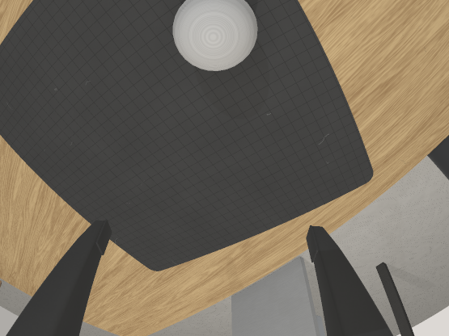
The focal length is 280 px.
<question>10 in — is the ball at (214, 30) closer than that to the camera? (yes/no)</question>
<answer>Yes</answer>
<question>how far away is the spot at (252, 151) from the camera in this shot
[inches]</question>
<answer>Roughly 12.1 in.</answer>
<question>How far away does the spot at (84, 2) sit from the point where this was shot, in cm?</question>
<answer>Somewhere near 20.7 cm.</answer>
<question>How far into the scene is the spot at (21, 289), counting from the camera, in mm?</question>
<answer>Roughly 571 mm.</answer>
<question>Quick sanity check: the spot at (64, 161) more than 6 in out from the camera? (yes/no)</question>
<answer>Yes</answer>
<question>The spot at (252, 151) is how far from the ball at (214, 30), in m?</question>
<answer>About 0.158 m, straight-line.</answer>
